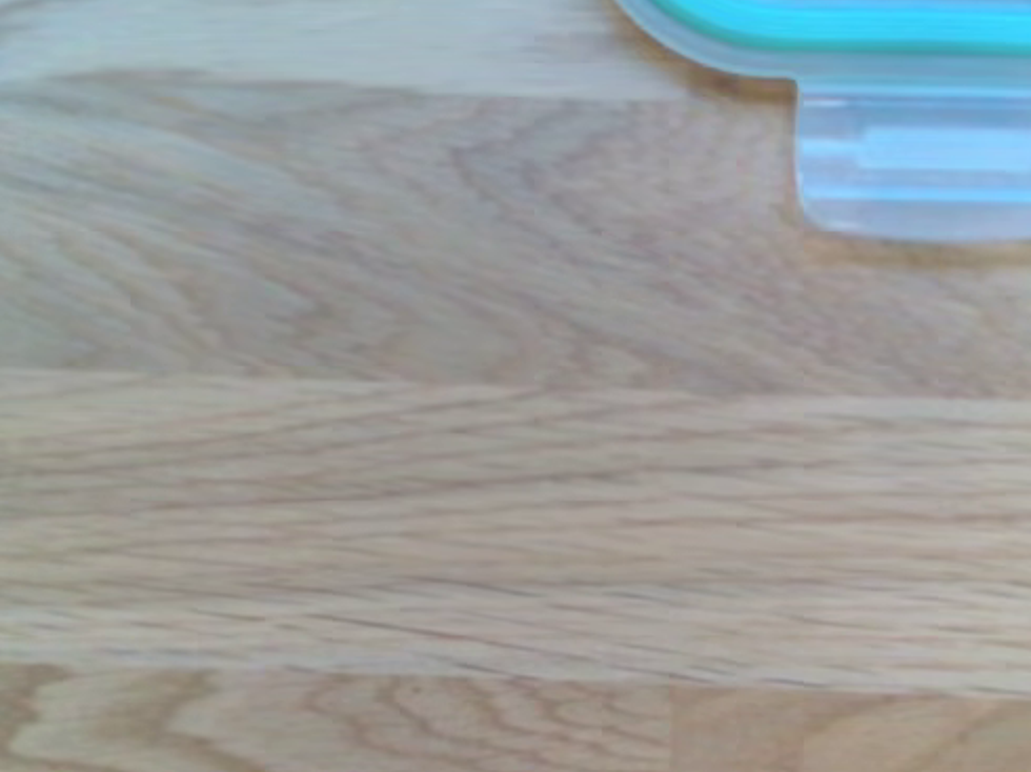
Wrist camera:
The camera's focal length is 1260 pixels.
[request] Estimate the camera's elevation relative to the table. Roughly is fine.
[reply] Approx. 216 millimeters
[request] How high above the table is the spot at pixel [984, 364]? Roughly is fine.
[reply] Approx. 0 millimeters
